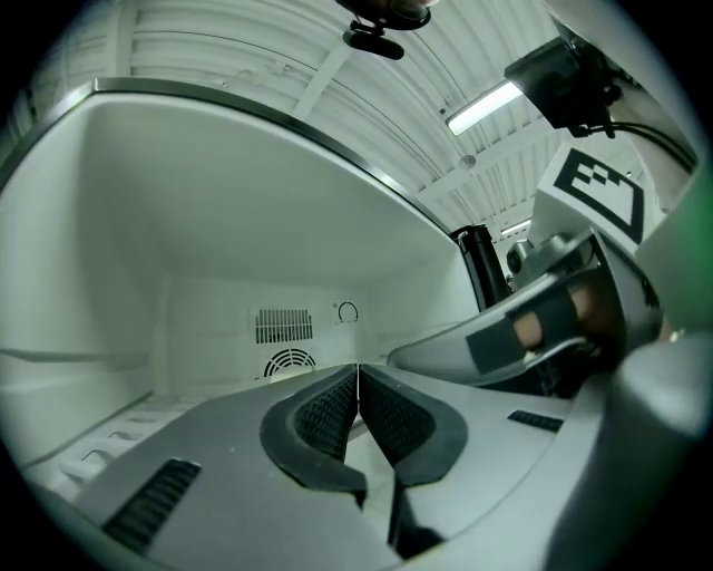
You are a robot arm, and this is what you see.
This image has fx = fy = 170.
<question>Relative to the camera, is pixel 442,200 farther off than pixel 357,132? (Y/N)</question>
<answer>Y</answer>
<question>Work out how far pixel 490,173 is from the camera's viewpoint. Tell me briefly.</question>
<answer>The camera is separated from pixel 490,173 by 2.56 m.</answer>
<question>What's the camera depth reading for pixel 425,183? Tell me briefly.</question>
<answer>By my estimate, pixel 425,183 is 2.95 m from the camera.</answer>
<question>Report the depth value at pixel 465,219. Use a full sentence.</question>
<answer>Relative to the camera, pixel 465,219 sits at a depth of 4.21 m.</answer>
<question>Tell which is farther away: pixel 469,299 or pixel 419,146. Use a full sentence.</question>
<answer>Between pixel 419,146 and pixel 469,299, the one that lies farther from the camera is pixel 419,146.</answer>
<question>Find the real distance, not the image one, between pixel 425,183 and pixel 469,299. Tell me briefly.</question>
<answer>Straight-line distance, pixel 425,183 to pixel 469,299: 3.54 m.</answer>
